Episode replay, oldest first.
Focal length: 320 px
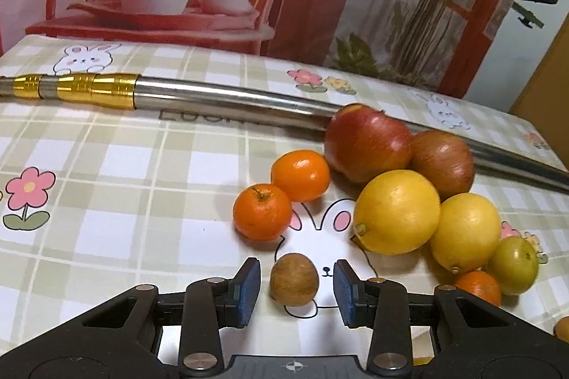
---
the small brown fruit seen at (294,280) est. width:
26 millimeters
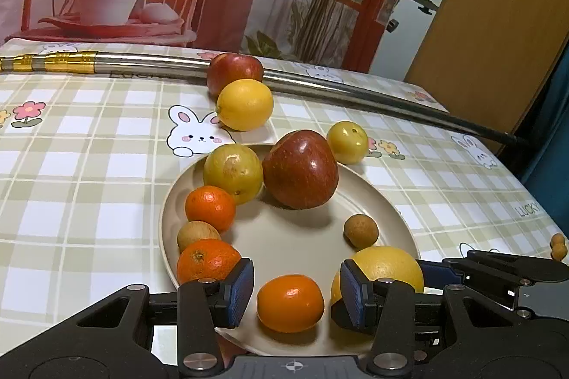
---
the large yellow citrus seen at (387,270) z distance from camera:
187 millimeters
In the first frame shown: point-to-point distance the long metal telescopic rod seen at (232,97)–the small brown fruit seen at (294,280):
160 millimeters
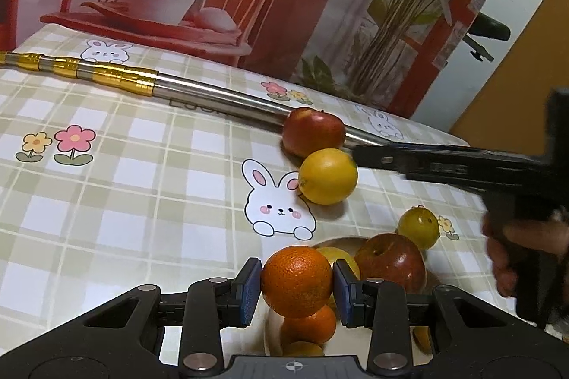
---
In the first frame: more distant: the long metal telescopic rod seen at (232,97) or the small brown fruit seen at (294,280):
the long metal telescopic rod
